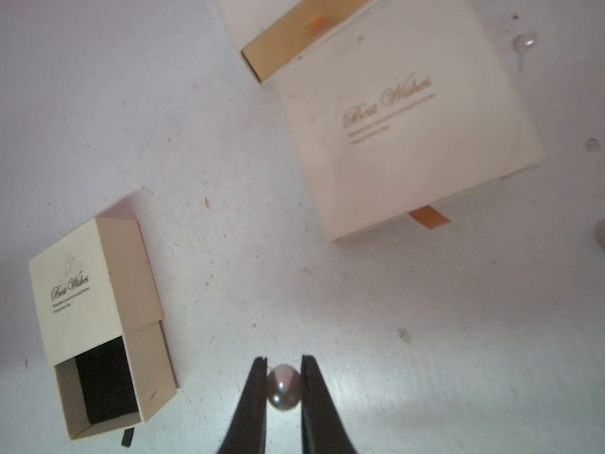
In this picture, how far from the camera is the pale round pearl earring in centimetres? Approx. 9.4 cm
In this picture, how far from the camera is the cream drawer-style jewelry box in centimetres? Approx. 17.3 cm
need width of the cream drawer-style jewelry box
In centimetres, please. Approx. 9.1 cm
